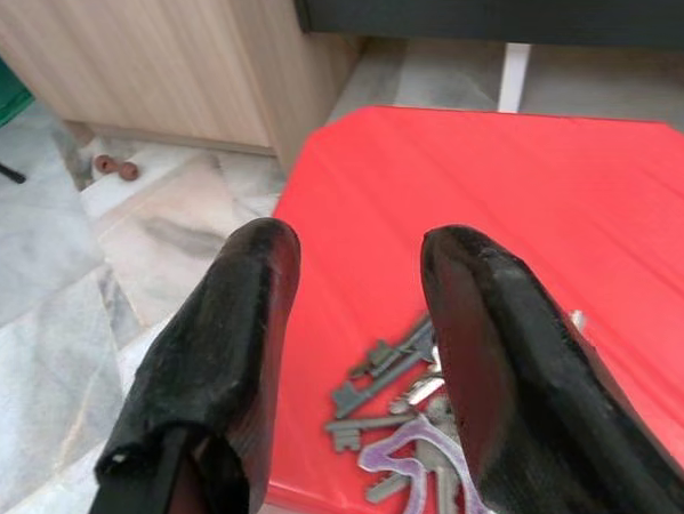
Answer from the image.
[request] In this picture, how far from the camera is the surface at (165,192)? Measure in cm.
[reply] 96.7
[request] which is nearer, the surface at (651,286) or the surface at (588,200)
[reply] surface at (651,286)
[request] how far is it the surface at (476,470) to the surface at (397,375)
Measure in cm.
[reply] 13.6
